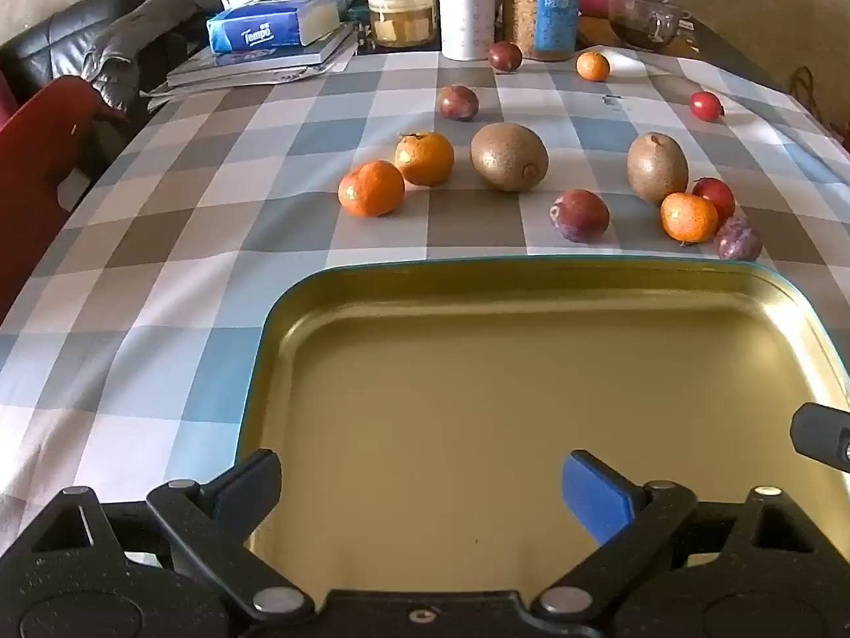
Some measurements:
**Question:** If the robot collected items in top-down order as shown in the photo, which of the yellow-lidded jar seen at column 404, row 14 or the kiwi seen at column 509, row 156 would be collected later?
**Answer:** The kiwi.

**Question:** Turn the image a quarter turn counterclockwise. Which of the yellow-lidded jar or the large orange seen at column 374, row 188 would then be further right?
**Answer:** The large orange.

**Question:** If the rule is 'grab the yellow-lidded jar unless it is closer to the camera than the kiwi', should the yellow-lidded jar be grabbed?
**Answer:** Yes.

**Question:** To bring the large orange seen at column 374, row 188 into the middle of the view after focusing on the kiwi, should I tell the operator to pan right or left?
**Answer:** Left.

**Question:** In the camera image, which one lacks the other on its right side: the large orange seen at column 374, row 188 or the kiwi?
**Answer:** The kiwi.

